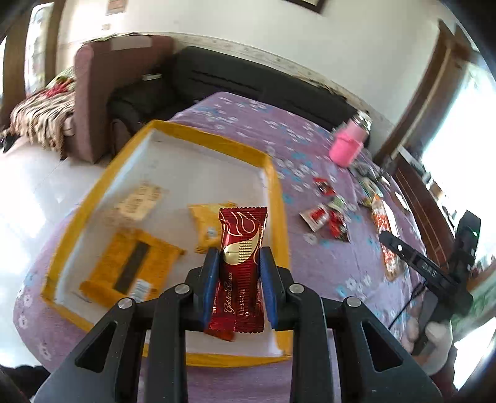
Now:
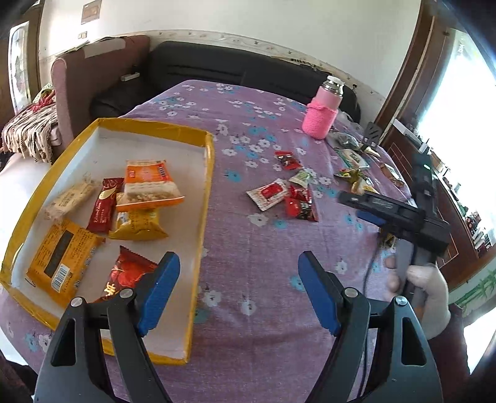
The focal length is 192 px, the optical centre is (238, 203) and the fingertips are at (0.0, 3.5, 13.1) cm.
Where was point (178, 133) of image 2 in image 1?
[239, 150]
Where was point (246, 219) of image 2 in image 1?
[302, 238]
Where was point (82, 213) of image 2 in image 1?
[151, 222]
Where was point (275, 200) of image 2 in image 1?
[321, 222]
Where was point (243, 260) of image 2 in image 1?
[304, 273]
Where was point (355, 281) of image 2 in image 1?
[377, 291]
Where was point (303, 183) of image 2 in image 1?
[339, 209]
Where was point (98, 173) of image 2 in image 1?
[160, 179]
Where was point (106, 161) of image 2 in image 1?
[167, 167]
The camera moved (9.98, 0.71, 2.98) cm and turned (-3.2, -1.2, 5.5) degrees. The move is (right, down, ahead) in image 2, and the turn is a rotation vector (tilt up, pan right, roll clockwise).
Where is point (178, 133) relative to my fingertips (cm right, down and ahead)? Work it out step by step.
Same point in image 1: (239, 150)
Lens distortion: too large to triangulate
Depth ≈ 29.9 cm
Right of the camera ≈ -10.2 cm
Down from the camera ≈ -11.9 cm
Offset = (right, down, depth) - fingertips = (-10.2, -11.9, 29.9) - (0.0, 3.5, 13.1) = (-10.2, -15.4, 16.8) cm
If I closed now, would that point be between the fingertips? no
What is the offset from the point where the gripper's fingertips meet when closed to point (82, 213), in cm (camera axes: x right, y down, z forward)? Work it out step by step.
Same point in image 1: (151, 222)
Lens distortion: too large to triangulate
Depth ≈ 18.3 cm
Right of the camera ≈ -19.8 cm
Down from the camera ≈ 1.3 cm
Offset = (right, down, depth) - fingertips = (-19.8, 1.3, 18.3) - (0.0, 3.5, 13.1) = (-19.8, -2.2, 5.2) cm
If I closed now, would that point be between the fingertips? no
